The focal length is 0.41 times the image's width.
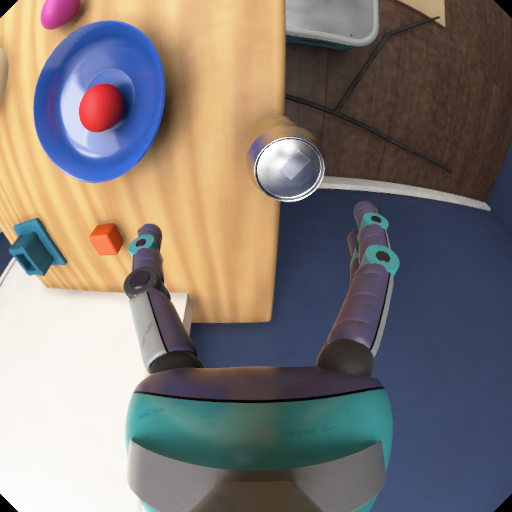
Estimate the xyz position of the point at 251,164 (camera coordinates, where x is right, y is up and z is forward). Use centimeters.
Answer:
(-0.4, 7.2, 15.5)

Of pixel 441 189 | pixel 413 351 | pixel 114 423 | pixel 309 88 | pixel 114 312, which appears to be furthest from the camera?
pixel 441 189

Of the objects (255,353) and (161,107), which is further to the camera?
(255,353)

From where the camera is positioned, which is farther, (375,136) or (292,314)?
(375,136)

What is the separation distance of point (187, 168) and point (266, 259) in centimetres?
19.4

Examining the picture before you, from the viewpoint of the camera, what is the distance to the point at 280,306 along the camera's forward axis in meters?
0.563

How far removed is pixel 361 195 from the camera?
1.002 m

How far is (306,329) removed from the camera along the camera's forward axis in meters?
0.511

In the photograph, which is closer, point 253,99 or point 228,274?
point 253,99

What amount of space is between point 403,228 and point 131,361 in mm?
1093

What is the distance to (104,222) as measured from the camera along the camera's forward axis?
0.279 meters

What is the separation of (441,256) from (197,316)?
3.264ft

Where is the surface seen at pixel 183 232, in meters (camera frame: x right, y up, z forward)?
(-0.110, 0.036, 0.305)

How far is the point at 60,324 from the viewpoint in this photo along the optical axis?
342 millimetres

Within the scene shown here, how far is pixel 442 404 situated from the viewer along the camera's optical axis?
0.300 m

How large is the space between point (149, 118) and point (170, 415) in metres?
0.243

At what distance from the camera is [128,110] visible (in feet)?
0.539

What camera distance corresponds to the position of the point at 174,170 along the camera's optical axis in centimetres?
23.3

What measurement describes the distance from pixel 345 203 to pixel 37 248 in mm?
1132

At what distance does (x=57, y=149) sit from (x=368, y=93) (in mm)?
1172

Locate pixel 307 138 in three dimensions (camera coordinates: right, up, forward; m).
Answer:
(0.039, 0.088, 0.138)

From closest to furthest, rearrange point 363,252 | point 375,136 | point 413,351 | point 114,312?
point 363,252, point 114,312, point 413,351, point 375,136

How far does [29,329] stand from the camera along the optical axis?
1.023 ft
